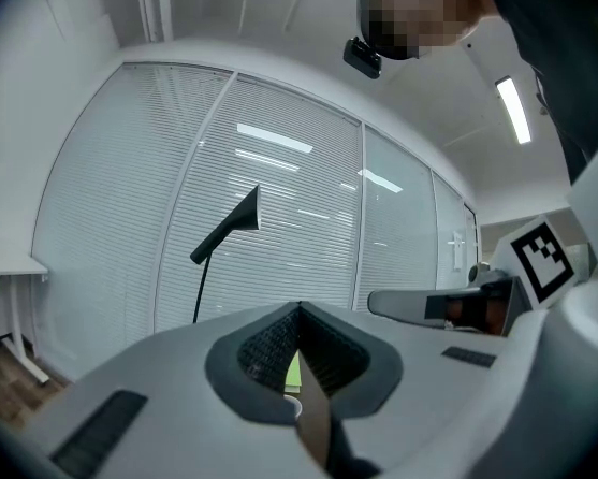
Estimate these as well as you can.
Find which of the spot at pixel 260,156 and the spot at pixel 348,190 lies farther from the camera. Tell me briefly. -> The spot at pixel 348,190, I'd say.
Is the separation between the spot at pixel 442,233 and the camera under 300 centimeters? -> Yes
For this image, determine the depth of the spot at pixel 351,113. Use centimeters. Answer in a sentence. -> Its depth is about 105.4 centimeters.
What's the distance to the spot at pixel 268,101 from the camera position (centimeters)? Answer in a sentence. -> Its depth is about 85.8 centimeters.
